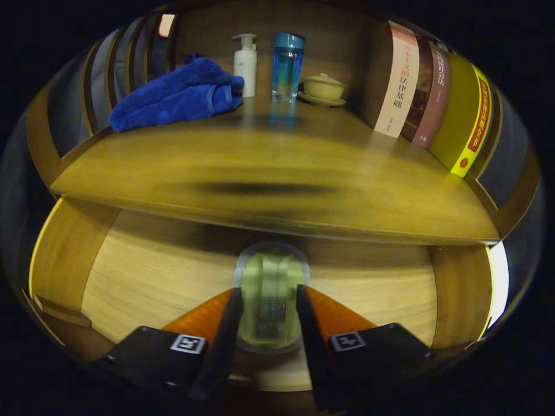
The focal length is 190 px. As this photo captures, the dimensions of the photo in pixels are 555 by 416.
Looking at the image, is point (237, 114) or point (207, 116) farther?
point (237, 114)

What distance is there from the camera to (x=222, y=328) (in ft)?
0.243

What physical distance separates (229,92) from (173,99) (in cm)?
7.3

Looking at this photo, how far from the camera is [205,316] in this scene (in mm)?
85

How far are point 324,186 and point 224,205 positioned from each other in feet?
0.209

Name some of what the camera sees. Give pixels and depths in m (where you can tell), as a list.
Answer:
- folded blue towel (178, 95): 0.168 m
- blue bottle (288, 66)
- white pump bottle (245, 63)
- wooden drawer (134, 272): 0.150 m
- lidded yellow bowl (322, 87): 0.250 m
- pale green tint (270, 292)

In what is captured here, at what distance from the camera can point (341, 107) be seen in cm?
31.5

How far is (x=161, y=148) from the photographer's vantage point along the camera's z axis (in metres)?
0.147

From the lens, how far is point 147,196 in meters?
0.103

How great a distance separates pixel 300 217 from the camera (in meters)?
0.102

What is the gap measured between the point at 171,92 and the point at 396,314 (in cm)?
39.4

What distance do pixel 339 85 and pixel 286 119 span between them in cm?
14.8

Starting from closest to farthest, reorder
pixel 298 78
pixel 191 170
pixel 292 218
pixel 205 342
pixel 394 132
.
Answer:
pixel 205 342
pixel 292 218
pixel 191 170
pixel 394 132
pixel 298 78

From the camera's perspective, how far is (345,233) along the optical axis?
0.330 feet

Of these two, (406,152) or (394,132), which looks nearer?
(406,152)

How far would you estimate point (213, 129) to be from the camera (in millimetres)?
179

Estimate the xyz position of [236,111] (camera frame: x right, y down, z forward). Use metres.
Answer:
(-0.055, -0.159, 0.232)

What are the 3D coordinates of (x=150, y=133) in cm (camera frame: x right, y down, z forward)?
(-15.4, -10.9, 17.7)
